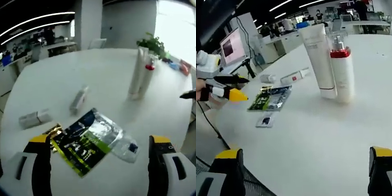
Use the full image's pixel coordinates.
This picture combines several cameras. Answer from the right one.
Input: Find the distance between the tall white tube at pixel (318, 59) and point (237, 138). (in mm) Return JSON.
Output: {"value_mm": 318}
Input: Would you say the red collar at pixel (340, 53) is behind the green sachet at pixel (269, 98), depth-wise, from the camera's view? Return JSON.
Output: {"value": false}
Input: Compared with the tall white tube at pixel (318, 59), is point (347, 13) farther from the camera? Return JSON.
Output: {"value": true}
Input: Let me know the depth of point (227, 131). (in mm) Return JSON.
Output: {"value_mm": 351}
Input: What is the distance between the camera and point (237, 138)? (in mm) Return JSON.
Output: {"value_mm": 305}
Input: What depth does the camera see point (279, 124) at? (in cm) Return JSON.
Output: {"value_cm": 28.9}
